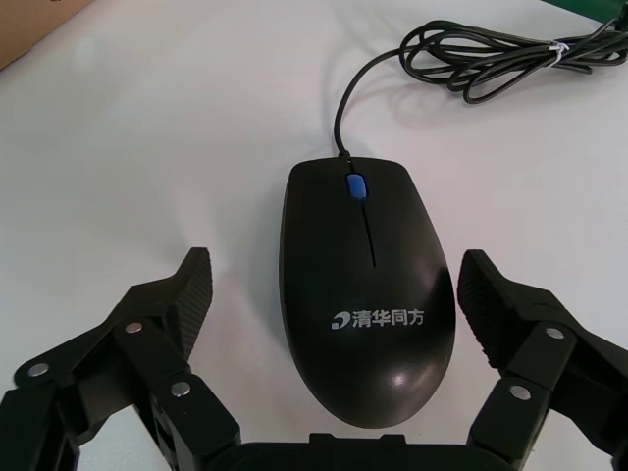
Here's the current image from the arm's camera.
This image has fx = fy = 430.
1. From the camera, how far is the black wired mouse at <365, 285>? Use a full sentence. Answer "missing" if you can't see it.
From the viewpoint of this photo, the black wired mouse at <365, 285> is 14.3 cm away.
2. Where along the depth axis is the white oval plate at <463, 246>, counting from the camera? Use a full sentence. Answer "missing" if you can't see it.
missing
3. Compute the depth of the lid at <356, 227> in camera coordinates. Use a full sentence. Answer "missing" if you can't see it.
missing
